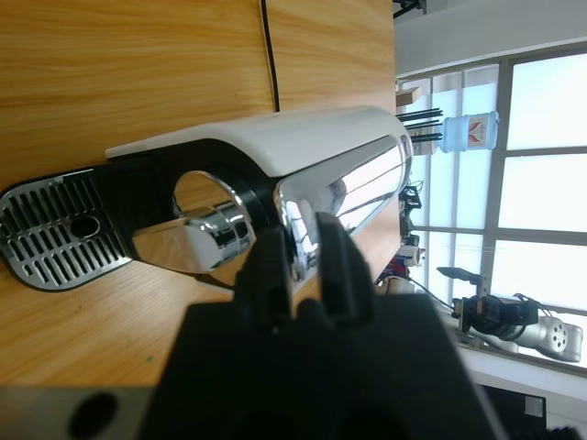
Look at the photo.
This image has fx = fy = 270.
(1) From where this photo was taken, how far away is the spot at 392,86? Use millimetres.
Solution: About 856 mm
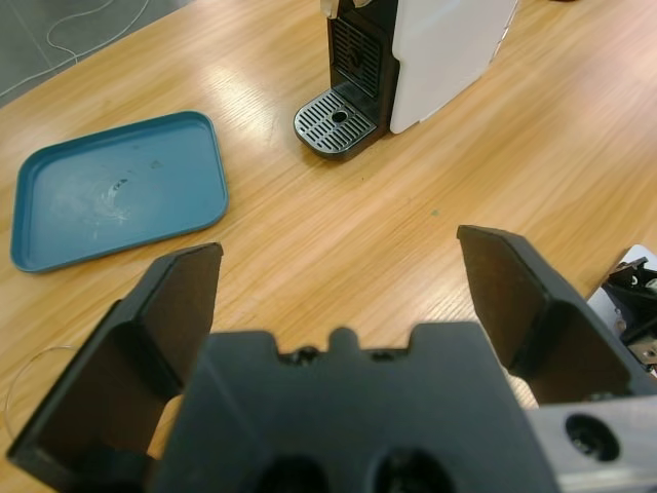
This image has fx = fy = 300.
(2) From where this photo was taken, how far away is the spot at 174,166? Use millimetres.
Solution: About 369 mm
